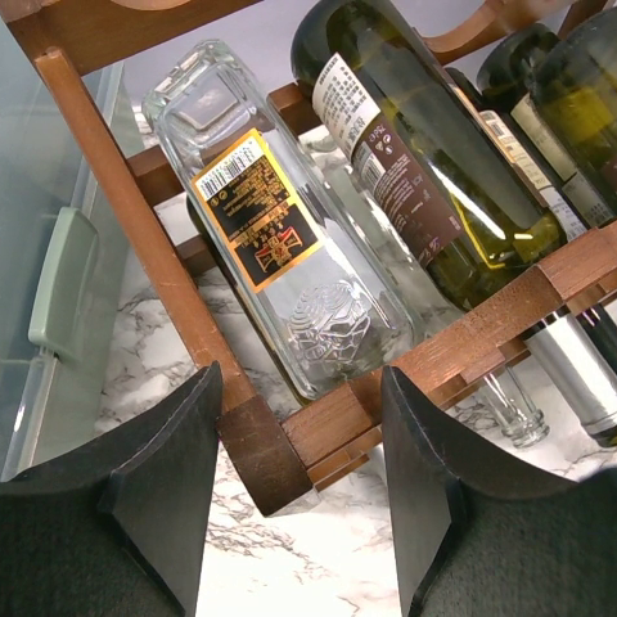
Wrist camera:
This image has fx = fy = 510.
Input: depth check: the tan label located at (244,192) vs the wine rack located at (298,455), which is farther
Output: the tan label
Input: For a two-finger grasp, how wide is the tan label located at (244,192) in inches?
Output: 1.7 inches
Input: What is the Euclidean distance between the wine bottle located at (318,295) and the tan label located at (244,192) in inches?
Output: 2.5 inches
